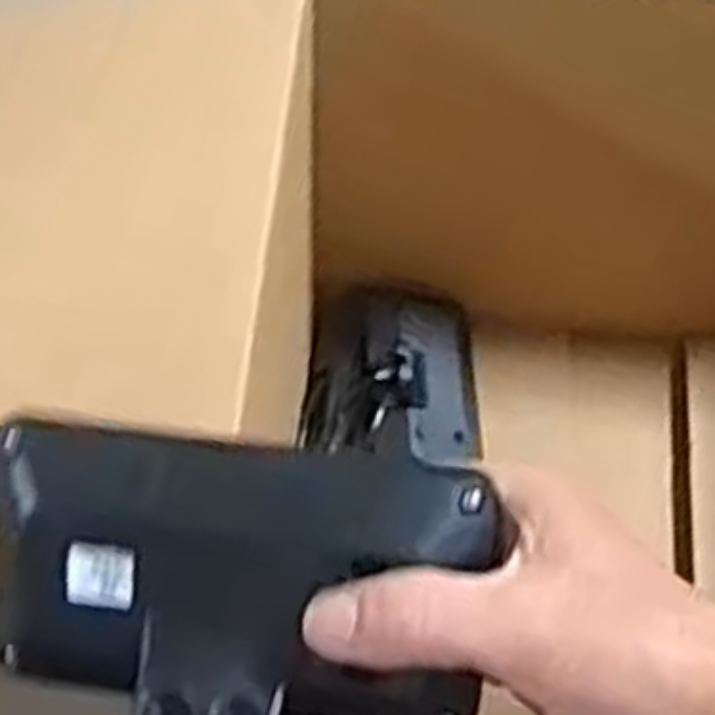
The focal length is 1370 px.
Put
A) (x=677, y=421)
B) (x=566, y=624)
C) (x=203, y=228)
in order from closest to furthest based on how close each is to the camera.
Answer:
(x=566, y=624) → (x=203, y=228) → (x=677, y=421)

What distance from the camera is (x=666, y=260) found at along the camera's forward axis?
1172 millimetres

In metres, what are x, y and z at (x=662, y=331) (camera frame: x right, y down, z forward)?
(0.260, -0.022, 1.173)

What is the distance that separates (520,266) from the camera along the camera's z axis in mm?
1200

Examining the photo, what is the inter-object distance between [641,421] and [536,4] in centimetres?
35.5

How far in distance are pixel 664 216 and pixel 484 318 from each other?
0.175 m

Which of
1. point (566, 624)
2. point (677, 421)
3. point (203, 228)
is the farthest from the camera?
point (677, 421)

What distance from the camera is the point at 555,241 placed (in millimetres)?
1193

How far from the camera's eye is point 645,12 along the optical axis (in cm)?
113.8

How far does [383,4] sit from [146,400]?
567mm

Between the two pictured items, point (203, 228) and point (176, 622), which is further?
point (203, 228)

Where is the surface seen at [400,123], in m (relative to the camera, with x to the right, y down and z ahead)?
(0.037, -0.200, 1.182)

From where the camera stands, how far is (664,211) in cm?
116.7

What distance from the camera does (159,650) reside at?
1.356 feet

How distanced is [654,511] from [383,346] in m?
0.241

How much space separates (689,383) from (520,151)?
0.250m

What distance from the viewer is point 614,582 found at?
0.394 m

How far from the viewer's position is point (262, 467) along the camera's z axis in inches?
16.37

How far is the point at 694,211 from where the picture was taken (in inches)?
45.59

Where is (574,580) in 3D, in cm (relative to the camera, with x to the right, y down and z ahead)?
(6.2, 6.4, 39.3)

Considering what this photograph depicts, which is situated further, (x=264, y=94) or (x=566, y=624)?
(x=264, y=94)

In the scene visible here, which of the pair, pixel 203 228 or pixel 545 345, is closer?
pixel 203 228

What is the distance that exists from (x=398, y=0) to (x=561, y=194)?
0.213 m
